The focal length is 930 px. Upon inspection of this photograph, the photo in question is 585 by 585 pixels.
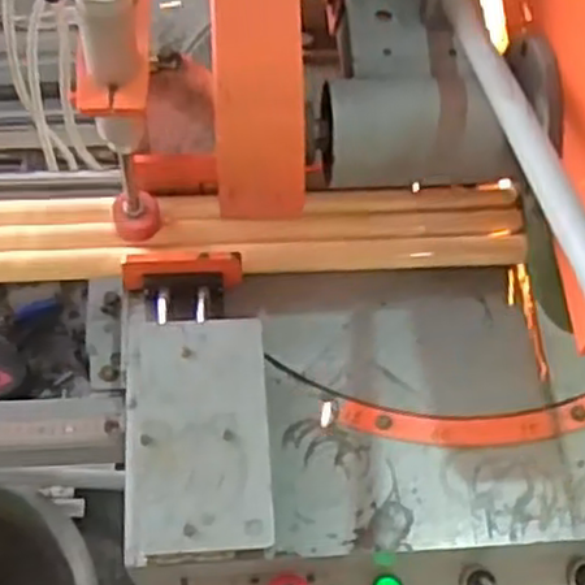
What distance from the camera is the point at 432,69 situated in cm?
75.7

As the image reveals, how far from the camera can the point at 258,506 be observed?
745 mm

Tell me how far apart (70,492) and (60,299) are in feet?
1.870

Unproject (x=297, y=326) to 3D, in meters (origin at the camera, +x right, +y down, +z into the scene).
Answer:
(0.004, 0.033, 0.851)

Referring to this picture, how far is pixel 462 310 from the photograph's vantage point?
0.870 metres

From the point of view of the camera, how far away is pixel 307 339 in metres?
0.845

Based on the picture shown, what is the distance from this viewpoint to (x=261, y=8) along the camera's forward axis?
67.6cm

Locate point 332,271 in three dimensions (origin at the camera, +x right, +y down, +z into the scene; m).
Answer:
(0.037, -0.019, 0.879)

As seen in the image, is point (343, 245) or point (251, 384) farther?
point (343, 245)

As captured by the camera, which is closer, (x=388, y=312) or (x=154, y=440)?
(x=154, y=440)

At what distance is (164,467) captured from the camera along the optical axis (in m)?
0.759

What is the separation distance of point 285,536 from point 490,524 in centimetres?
17.3

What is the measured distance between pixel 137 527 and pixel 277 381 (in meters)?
0.174

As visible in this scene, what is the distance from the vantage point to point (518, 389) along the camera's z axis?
833 millimetres

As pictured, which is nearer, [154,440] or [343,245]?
[154,440]

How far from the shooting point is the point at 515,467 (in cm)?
80.1

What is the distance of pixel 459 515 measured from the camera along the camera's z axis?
0.777m

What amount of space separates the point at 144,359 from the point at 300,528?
19.5 cm

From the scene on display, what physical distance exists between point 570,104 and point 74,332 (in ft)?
1.778

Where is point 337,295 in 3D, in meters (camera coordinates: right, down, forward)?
(0.042, 0.004, 0.871)

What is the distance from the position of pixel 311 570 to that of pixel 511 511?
19.4 centimetres
